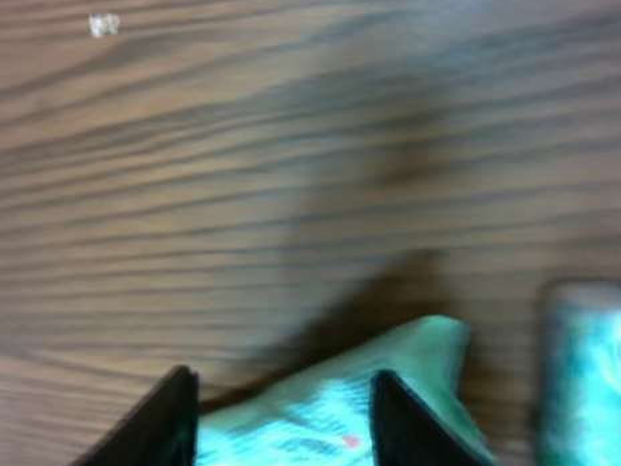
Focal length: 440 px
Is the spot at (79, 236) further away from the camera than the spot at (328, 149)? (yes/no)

yes

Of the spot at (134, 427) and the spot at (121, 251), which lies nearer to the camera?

the spot at (134, 427)

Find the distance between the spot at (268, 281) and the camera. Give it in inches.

6.1 in

